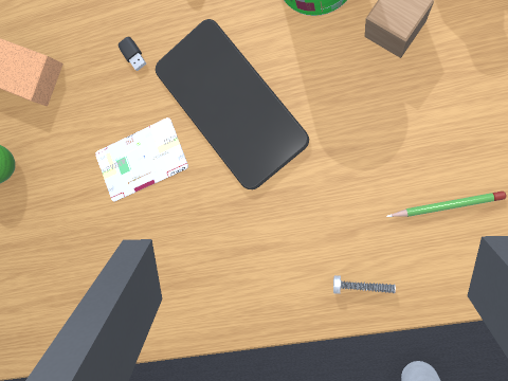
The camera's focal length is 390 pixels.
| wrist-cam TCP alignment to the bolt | 5.5 centimeters to the right; 13.8 centimeters down |
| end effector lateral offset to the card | 14.6 centimeters to the left |
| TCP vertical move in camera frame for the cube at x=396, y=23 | up |
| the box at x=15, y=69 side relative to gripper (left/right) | left |
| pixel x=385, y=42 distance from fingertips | 26.5 centimeters |
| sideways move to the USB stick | 15.5 centimeters to the left |
